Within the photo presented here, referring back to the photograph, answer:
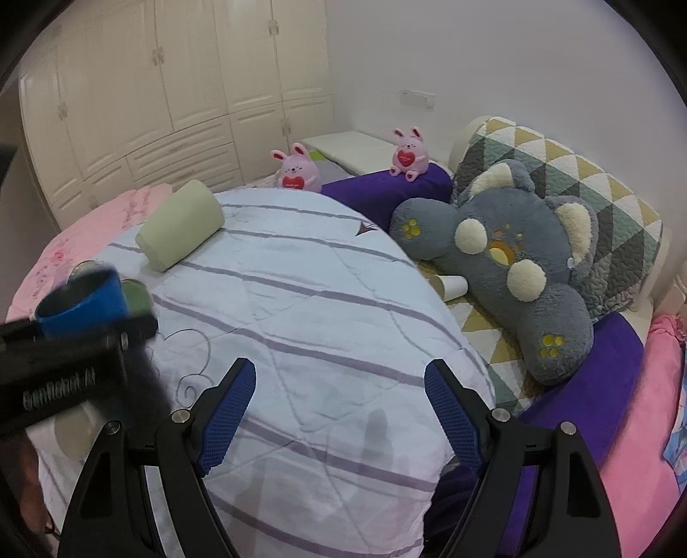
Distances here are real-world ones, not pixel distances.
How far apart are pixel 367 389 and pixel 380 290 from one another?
3.66 inches

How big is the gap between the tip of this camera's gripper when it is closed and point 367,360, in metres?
0.058

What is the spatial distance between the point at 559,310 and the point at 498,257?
193mm

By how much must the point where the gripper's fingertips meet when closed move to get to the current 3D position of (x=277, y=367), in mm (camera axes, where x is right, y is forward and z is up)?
(-45, 55, -17)

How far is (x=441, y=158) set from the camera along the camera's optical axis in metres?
1.057

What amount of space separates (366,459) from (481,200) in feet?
2.168

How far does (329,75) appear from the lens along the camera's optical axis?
1.487 meters

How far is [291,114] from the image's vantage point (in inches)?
63.29

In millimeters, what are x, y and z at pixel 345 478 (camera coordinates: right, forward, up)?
(4, 128, -108)

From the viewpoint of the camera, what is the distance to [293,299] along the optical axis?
0.754 feet

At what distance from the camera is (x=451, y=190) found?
29.67 inches

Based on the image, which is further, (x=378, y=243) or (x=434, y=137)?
(x=434, y=137)

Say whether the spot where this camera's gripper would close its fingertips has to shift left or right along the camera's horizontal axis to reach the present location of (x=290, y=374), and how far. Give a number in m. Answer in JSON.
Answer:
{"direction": "left", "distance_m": 0.036}

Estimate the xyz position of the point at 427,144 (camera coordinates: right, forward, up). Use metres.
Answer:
(0.432, 1.090, 0.730)

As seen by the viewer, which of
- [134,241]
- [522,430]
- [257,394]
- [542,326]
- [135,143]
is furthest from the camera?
[135,143]

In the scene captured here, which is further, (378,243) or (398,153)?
(398,153)

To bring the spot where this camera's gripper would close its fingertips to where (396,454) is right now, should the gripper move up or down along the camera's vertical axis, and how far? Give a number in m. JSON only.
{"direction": "down", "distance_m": 0.061}

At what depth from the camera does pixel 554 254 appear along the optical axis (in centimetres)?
42.8

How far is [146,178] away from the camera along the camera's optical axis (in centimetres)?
137.3

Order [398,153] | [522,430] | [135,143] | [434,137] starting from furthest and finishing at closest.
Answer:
[135,143] → [434,137] → [398,153] → [522,430]

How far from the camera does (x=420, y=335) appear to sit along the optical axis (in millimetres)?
197

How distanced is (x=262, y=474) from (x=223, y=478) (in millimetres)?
28

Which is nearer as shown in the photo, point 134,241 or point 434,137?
point 134,241

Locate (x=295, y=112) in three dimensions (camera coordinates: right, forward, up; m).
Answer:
(-0.322, 1.604, 1.341)

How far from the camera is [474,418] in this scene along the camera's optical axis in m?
0.070

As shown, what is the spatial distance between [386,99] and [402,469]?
160.6 centimetres

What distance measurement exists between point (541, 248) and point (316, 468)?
1.930 feet
